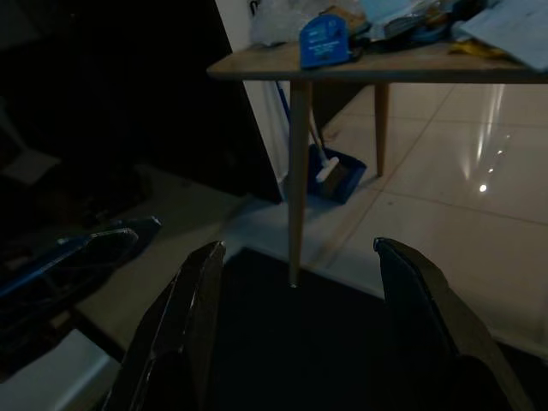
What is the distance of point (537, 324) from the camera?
820mm

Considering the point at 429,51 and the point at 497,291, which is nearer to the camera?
the point at 429,51

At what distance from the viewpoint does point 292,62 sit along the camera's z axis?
596mm

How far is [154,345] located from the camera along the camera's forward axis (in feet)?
0.22

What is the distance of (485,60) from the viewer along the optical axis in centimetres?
40.7

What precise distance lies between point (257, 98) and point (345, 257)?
0.62 meters

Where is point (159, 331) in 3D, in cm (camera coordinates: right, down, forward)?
(-2.3, 2.7, 7.1)

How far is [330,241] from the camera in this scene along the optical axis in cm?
118.2

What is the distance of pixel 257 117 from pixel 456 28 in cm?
83.6

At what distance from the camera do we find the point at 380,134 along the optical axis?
47.31 inches

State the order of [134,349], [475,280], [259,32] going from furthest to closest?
[475,280], [259,32], [134,349]

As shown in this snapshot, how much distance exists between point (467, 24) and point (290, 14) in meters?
0.32

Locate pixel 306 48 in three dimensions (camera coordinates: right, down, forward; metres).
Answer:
(0.052, -0.237, 0.547)

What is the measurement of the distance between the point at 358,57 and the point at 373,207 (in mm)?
800

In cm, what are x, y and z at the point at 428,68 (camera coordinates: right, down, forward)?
(19.4, -16.4, 43.5)

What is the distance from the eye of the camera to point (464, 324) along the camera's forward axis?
0.235ft

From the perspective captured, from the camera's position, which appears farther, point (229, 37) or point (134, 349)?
point (229, 37)

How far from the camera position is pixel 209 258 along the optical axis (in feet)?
0.30

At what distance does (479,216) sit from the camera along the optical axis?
1094mm

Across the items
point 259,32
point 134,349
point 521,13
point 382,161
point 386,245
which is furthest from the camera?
point 382,161

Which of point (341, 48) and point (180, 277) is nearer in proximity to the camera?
point (180, 277)

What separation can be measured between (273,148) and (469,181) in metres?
0.71

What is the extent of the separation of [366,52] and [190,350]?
0.55 m
